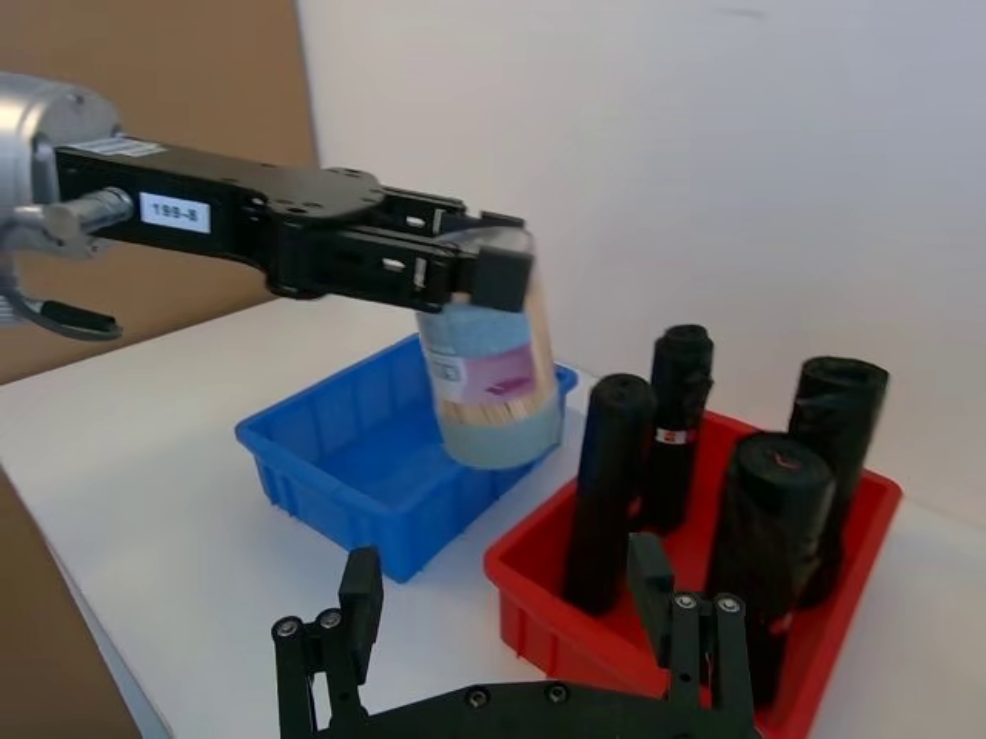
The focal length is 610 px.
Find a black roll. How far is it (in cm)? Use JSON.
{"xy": [621, 401], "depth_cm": 32.1}
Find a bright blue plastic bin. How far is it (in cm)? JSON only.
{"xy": [350, 458], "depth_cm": 54.6}
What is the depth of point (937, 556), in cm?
44.3
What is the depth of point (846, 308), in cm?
47.7
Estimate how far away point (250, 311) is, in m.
0.815
